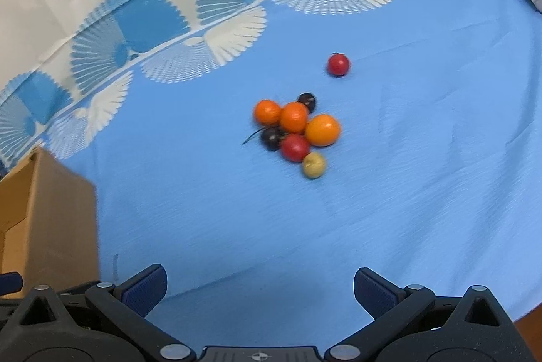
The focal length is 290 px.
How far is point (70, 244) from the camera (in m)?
0.32
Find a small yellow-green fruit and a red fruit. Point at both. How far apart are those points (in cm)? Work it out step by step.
Small yellow-green fruit: at (314, 164), depth ~ 29.0 cm
Red fruit: at (294, 147), depth ~ 30.6 cm
Offset in the image plane ~ 2.8 cm
Depth offset = 30.6 - 29.0 = 1.6 cm
Straight-line distance = sqrt(offset in the image plane**2 + depth offset**2) = sqrt(2.8**2 + 1.6**2) = 3.2 cm
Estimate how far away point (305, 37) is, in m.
0.41
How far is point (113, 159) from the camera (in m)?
0.43
